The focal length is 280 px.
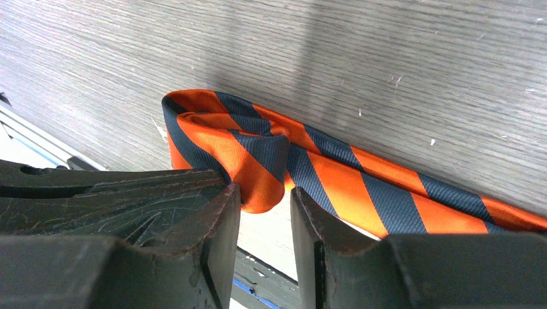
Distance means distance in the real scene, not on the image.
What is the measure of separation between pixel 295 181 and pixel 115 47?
0.550 ft

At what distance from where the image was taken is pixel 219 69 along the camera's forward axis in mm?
167

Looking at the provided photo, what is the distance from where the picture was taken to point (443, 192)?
0.422ft

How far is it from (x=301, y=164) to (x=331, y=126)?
0.03 metres

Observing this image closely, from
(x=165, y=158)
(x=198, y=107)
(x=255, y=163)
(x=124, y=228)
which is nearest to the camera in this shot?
(x=124, y=228)

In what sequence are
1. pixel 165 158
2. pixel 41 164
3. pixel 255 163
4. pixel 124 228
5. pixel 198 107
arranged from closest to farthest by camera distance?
pixel 124 228 → pixel 255 163 → pixel 198 107 → pixel 165 158 → pixel 41 164

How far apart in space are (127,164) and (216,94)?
18.8 cm

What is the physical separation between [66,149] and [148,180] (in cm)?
33.3

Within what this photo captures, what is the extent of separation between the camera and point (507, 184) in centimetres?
11.8

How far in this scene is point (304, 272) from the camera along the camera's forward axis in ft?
0.29

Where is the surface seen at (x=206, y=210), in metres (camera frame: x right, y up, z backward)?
(-0.024, -0.020, -0.106)

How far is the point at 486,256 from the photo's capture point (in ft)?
0.11

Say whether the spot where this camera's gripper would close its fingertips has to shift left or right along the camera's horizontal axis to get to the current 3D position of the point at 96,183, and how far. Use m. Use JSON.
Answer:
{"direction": "left", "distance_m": 0.070}

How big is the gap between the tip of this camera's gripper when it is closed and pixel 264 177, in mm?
12

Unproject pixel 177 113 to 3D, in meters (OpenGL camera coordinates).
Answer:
(-0.049, 0.023, -0.146)

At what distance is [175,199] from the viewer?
5.03 inches

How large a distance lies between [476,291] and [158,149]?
0.26m

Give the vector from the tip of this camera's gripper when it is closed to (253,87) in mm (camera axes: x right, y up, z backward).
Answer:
(-6, 59, -11)

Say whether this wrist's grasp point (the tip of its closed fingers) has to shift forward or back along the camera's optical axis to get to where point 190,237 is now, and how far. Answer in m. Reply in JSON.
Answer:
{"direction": "back", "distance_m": 0.071}

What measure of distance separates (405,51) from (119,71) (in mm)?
207

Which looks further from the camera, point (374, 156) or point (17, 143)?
point (17, 143)

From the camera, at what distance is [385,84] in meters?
0.12

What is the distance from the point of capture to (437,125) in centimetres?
12.0

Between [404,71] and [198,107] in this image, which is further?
[198,107]

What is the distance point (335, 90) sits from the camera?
13.6cm

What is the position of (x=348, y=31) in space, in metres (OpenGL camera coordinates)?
(0.034, 0.054, -0.119)
